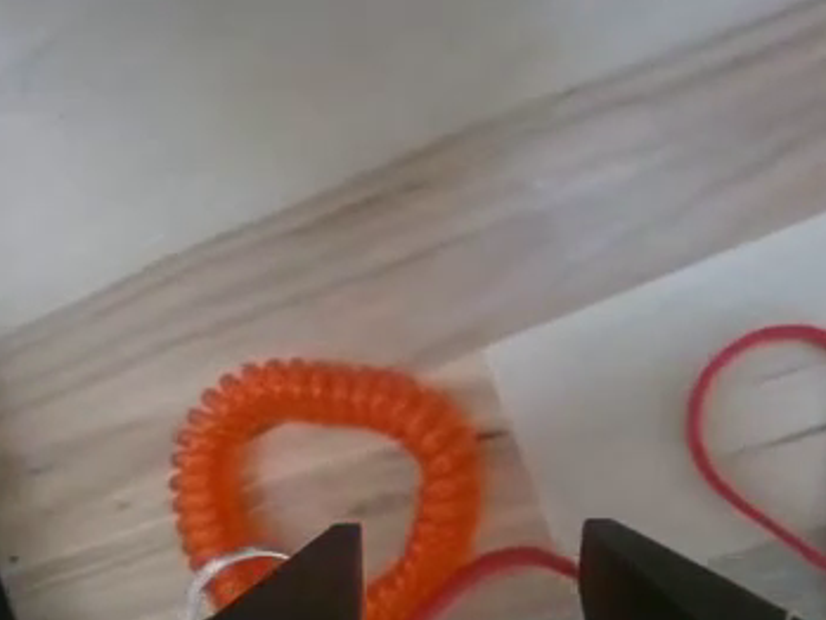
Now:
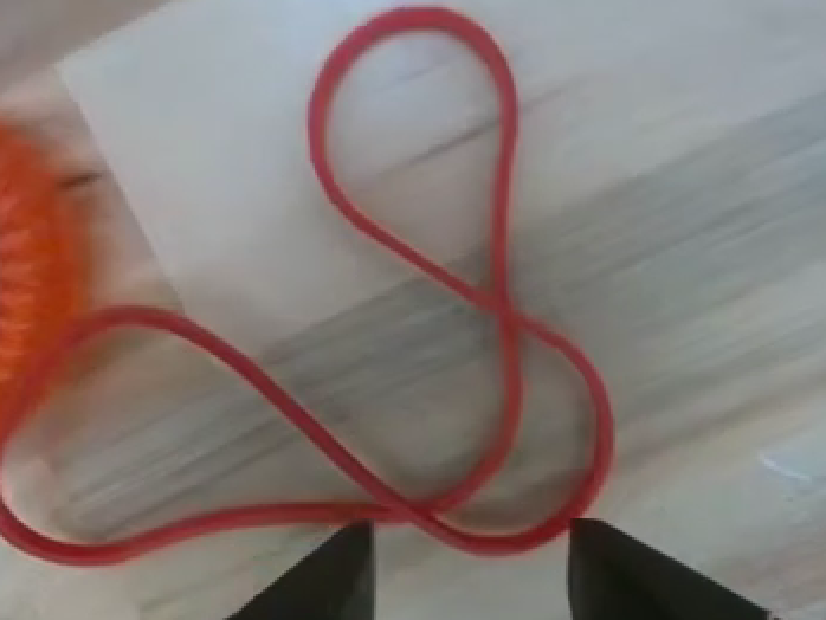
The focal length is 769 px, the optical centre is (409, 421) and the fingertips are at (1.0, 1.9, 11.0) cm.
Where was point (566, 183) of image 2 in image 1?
out of view
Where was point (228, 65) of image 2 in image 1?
[623, 356]
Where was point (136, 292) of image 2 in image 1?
[517, 527]
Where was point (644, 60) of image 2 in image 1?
out of view
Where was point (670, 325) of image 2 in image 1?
out of view
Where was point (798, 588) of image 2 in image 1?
out of view
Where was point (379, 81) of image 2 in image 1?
[749, 377]
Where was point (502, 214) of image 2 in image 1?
out of view
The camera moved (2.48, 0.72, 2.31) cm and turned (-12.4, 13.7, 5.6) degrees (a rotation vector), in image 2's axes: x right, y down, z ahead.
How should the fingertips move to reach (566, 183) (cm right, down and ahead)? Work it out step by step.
Same point in image 1: out of view, so can't triangulate
Depth by eye ≈ 10.1 cm
Right of the camera = (x − centre x) × depth ÷ focal length = (566 − 409) × 10.1 ÷ 769 = 2.1 cm
Down from the camera = (y − centre y) × depth ÷ focal length = (183 − 421) × 10.1 ÷ 769 = -3.1 cm
From the fingertips = (right, down, depth) − fingertips = (2.1, -3.1, 10.1) − (1.0, 1.9, 11.0) = (1.1, -5.0, -0.9) cm
Between the fingers? no
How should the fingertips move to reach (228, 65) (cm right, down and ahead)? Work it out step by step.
Same point in image 1: (623, 356)
Lens distortion: small
Corrected for the turn = (623, 356) rotated by (12.4, -13.7, -5.6) degrees = (423, 175)
Disparity in x = 423 − 228 = 195 px
Pixels from centre = 423 − 409 = 14 px
Depth = (focal length × move right − pixels from centre × move ahead) ÷ disparity = (769 × 2.48 − 14 × 2.31) ÷ 195 = (1907.12 − 32.34) ÷ 195 = 1874.78 ÷ 195 = 9.6 cm
Right of the camera = (x − centre x) × depth ÷ focal length = (228 − 409) × 9.6 ÷ 769 = -2.3 cm
Down from the camera = (y − centre y) × depth ÷ focal length = (65 − 421) × 9.6 ÷ 769 = -4.4 cm
From the fingertips = (right, down, depth) − fingertips = (-2.3, -4.4, 9.6) − (1.0, 1.9, 11.0) = (-3.3, -6.3, -1.4) cm
Between the fingers? no
